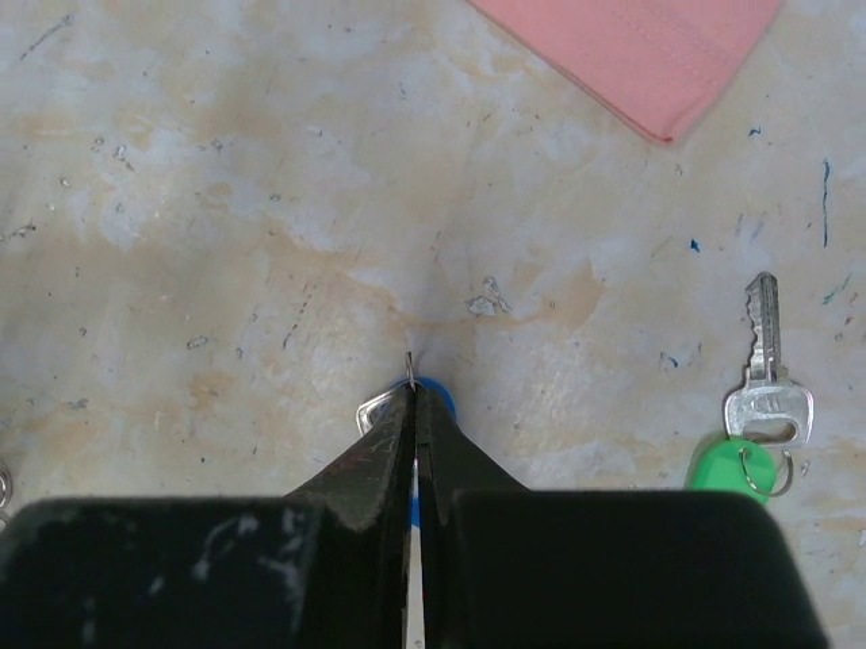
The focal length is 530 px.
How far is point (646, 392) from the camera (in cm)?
15.8
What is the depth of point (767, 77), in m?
0.146
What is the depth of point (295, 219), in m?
0.153
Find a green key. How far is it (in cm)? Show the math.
Pixel: (720, 467)
Edge pixels: (699, 460), (775, 475)
Span in the image = √((775 - 699)² + (475 - 460)²) = 77 px
Actual span ≈ 2.2 cm
Distance = focal length × actual span / span in the image = 530 × 2.2 / 77 = 15.1 cm
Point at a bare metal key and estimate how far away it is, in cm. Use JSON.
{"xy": [771, 402], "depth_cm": 15.6}
